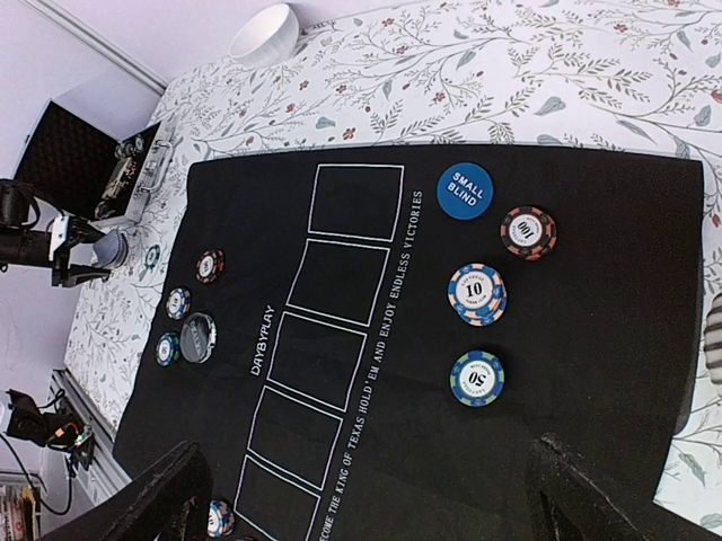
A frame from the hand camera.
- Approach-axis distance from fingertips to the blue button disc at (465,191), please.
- Something like 243 millimeters.
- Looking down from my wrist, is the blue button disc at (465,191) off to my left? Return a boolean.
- False
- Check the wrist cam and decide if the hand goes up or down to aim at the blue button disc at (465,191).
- Up, in the image.
